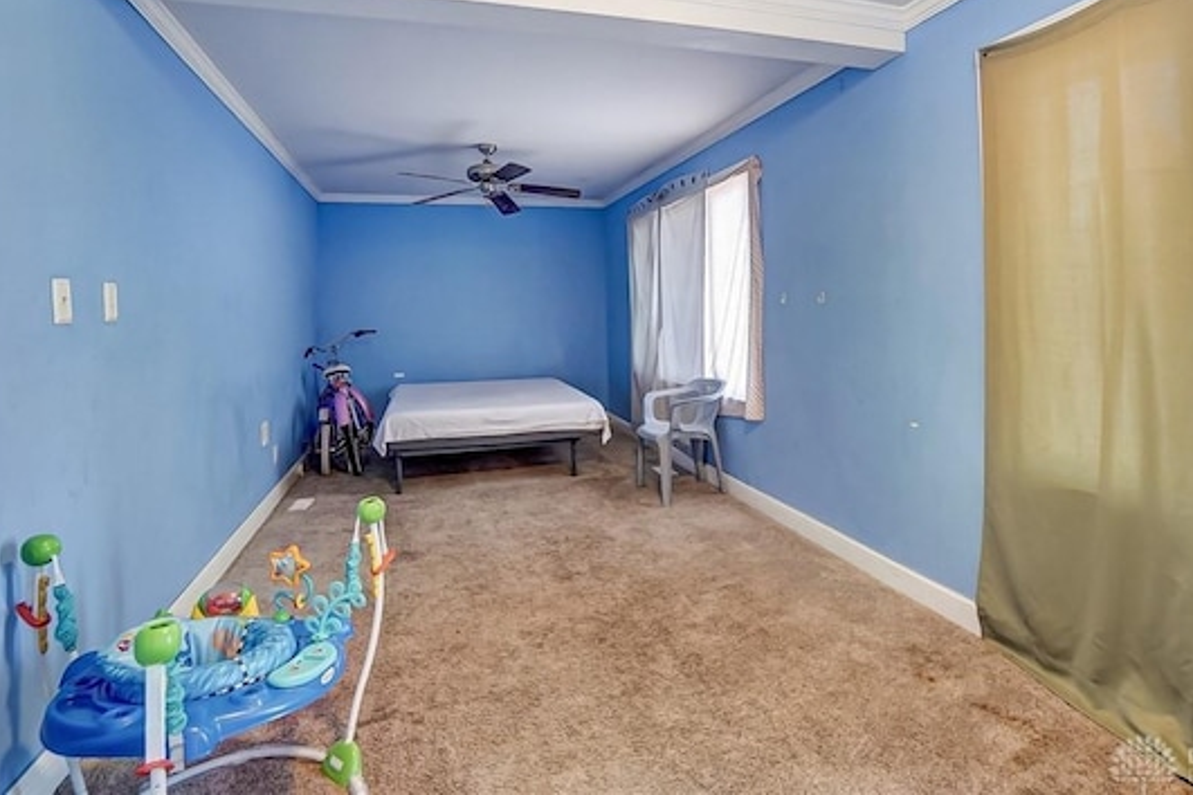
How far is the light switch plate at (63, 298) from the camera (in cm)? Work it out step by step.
Edge pixels: (60, 277), (63, 324)
Actual size ~ 12.5 cm
Size in the image = sqrt((63 - 60)**2 + (324 - 277)**2) = 47 px
Focal length ~ 670 px
Distance = focal length * actual size / size in the image = 670 * 12.5 / 47 = 178.2 cm
